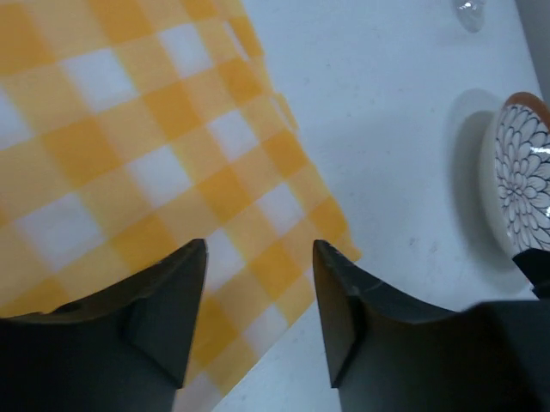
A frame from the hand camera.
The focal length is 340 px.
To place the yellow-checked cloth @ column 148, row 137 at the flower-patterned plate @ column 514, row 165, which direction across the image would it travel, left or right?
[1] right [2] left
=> 1
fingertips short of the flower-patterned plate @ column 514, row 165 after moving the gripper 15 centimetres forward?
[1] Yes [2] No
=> 1
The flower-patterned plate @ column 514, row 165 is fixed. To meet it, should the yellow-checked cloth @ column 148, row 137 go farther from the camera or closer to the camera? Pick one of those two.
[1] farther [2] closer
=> 1
